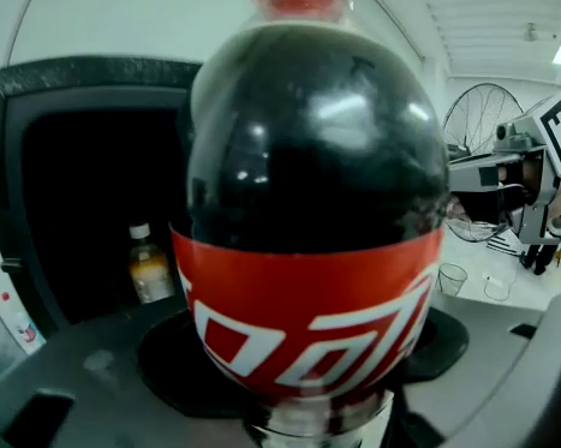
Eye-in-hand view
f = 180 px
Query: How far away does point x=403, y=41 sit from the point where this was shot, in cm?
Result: Depth: 105.8 cm.
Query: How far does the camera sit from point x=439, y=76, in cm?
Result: Around 142.6 cm.
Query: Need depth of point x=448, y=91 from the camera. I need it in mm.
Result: Estimated at 1756 mm.
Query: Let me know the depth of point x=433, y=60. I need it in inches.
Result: About 50.6 in from the camera.
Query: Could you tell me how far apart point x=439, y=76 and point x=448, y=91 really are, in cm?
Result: I'd say 70.8 cm.
